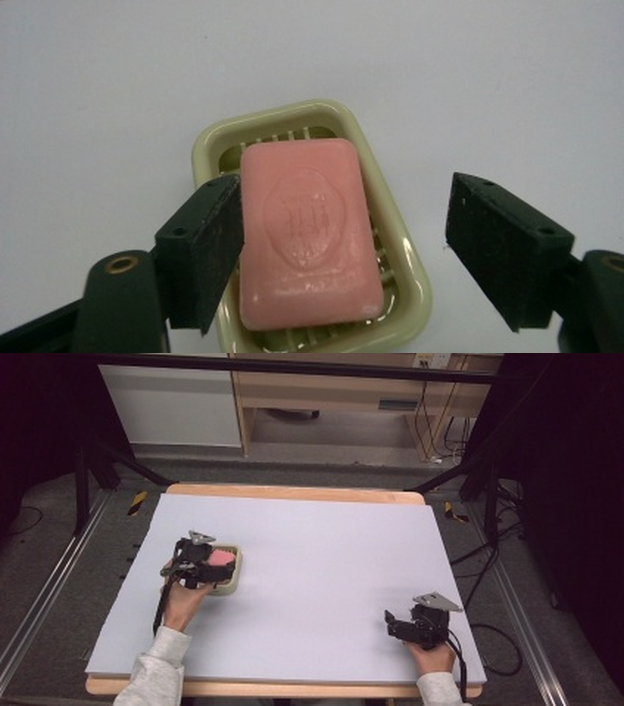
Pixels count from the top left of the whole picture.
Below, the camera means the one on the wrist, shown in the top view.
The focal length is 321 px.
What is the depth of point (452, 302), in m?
0.152
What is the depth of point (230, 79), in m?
0.216
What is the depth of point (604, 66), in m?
0.221
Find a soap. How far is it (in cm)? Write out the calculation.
Location: (308, 231)
Endpoints: (295, 139), (313, 326)
Span in pixels = sqrt((313 - 295)^2 + (326 - 139)^2) = 188 px
Real span ≈ 7.4 cm
Distance = focal length * real span / span in pixels = 321 * 7.4 / 188 = 12.6 cm
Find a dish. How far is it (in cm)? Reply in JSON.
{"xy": [412, 290], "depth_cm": 12.6}
